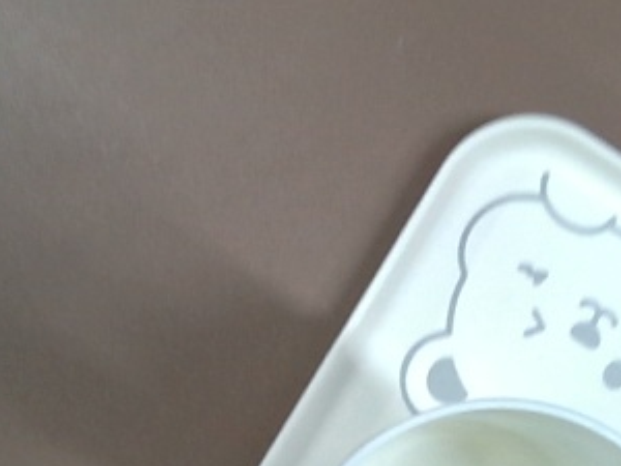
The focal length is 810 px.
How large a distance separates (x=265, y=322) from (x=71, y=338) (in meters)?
0.06

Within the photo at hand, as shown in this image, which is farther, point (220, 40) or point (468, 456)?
point (220, 40)

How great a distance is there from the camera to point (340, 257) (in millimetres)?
258

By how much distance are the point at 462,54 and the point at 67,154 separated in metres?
0.13

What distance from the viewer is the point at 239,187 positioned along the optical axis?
0.26 metres

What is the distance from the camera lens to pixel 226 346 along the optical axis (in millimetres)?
254

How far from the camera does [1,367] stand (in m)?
0.25

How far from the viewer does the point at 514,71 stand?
0.27m

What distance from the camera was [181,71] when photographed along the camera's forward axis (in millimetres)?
263

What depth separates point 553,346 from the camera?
0.25 m

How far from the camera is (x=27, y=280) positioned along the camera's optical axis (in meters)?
0.26

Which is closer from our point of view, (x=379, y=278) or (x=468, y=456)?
(x=468, y=456)

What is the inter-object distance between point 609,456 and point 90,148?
181 millimetres

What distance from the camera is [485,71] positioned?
0.869 ft

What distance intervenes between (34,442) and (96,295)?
0.05m

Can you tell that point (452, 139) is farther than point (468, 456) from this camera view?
Yes

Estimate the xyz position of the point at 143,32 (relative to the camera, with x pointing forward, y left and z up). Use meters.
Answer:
(0.264, 0.053, 0.063)

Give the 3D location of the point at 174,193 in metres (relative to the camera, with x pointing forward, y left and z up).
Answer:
(0.259, 0.043, 0.012)

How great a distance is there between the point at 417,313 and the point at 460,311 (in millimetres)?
14

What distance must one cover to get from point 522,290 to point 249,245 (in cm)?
8.9

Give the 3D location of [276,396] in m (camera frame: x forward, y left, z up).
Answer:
(0.253, 0.011, -0.052)
